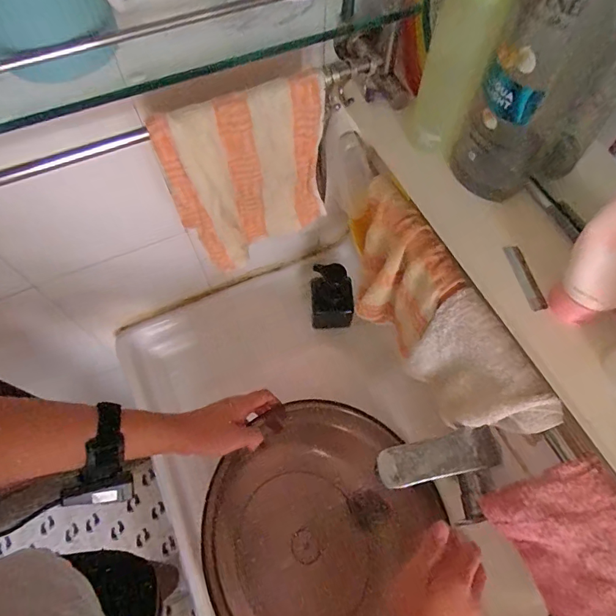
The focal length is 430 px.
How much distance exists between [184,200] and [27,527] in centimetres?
36.3

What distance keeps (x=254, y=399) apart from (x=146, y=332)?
0.817ft

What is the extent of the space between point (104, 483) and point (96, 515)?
3.6cm

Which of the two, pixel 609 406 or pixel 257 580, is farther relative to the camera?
pixel 257 580

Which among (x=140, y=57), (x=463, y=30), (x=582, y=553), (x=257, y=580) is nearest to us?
(x=140, y=57)

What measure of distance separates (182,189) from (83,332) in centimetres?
34.7

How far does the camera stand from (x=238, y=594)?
54.1 centimetres

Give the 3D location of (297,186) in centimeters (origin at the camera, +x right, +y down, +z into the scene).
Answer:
(-1.1, -13.4, 47.5)

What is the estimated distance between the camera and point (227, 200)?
1.389 ft

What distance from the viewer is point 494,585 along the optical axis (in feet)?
1.863

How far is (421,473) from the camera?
425 millimetres

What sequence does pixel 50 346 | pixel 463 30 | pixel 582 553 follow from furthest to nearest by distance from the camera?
pixel 50 346 > pixel 582 553 > pixel 463 30

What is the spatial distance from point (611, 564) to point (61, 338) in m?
0.678

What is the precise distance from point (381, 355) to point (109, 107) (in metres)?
0.507

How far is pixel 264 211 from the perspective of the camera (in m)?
0.494

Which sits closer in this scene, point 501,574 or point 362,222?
point 362,222

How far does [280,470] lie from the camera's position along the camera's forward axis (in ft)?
2.013

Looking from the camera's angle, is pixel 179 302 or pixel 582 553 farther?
pixel 179 302

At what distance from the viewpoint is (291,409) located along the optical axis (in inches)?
23.40

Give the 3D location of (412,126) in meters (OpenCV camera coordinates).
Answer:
(0.092, -0.160, 0.380)

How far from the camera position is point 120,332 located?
2.206 ft

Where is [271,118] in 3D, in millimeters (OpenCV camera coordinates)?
(-32, -169, 385)

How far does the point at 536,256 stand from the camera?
393mm
